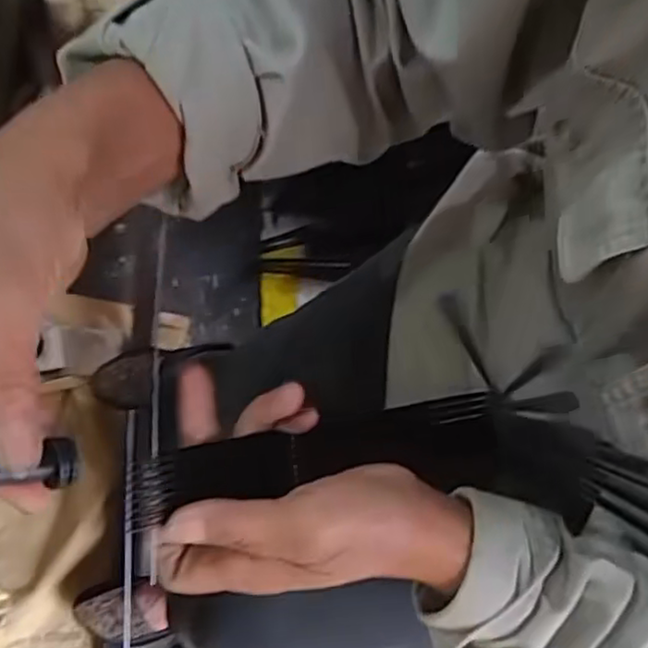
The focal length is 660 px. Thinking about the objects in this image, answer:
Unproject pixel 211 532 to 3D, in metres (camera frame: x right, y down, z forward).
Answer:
(-0.043, 0.080, 0.239)

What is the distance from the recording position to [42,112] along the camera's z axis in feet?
0.730

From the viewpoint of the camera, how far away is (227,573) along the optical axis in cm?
24.8

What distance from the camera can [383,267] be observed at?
51.6 centimetres

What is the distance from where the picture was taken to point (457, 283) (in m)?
0.466

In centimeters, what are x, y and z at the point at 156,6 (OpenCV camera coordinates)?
(-6.7, -11.9, 27.1)

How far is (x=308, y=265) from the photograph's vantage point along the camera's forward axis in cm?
115.7

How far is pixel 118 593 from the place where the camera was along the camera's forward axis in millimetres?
776

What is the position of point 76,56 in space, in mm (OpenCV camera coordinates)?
(-99, -103, 270)

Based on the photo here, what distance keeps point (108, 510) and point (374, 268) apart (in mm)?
573

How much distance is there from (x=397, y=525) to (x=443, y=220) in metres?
0.290

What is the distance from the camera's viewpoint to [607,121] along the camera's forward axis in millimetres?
270

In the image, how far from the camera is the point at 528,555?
27.0 cm

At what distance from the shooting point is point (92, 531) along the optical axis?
848mm
